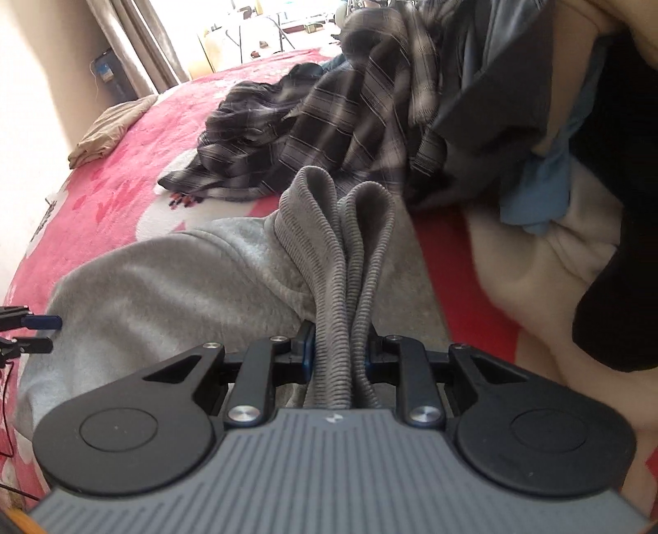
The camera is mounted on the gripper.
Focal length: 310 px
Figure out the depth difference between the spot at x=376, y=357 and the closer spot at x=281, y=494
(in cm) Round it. Roughly 6 cm
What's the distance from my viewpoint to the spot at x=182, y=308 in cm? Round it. Roughly 17 cm
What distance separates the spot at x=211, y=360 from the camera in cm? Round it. Roughly 8 cm
